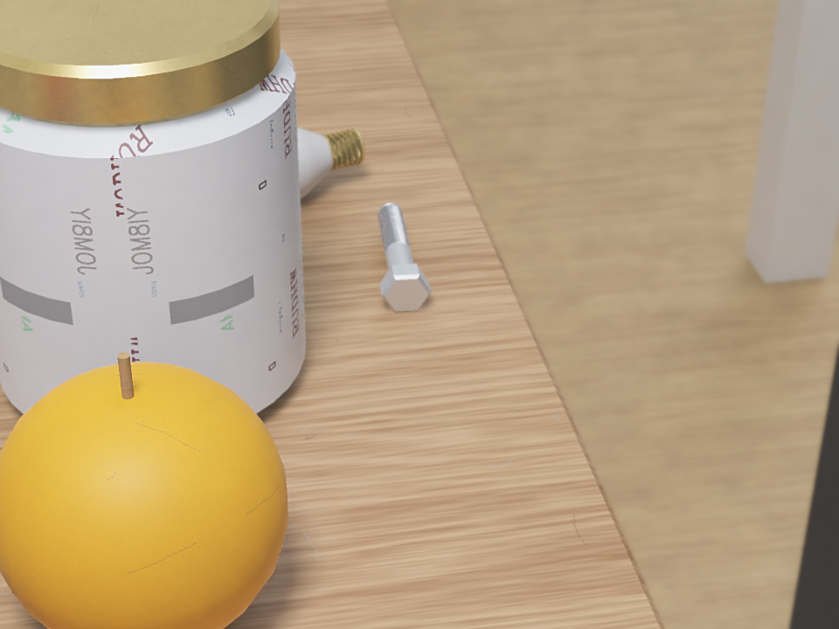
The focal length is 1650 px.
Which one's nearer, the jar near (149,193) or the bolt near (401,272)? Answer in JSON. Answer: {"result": "jar"}
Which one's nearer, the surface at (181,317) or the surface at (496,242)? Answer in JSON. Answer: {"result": "surface at (181,317)"}
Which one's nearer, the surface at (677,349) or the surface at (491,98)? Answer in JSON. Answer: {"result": "surface at (677,349)"}
